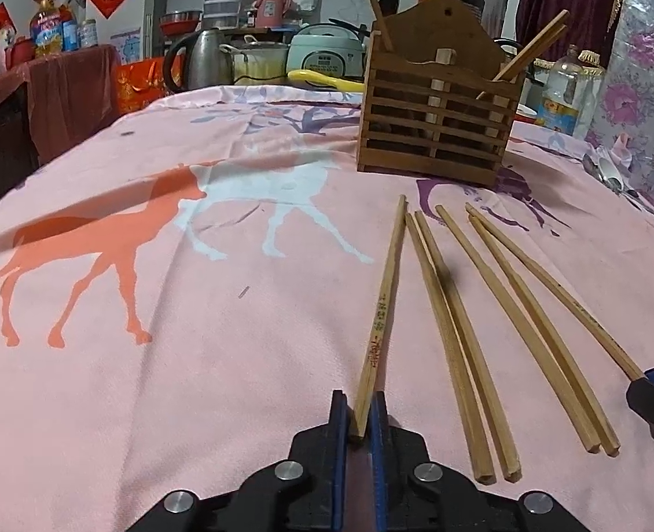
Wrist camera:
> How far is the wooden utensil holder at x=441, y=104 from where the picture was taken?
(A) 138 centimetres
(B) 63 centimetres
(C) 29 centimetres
(C)
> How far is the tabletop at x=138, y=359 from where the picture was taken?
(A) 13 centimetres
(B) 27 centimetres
(A)
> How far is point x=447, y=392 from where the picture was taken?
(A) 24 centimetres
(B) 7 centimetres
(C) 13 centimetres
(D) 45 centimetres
(C)
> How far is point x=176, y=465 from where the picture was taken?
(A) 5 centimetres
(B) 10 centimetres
(B)
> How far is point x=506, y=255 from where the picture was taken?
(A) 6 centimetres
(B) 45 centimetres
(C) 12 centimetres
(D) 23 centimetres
(D)
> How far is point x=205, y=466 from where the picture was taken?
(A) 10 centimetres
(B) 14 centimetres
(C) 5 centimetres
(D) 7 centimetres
(A)
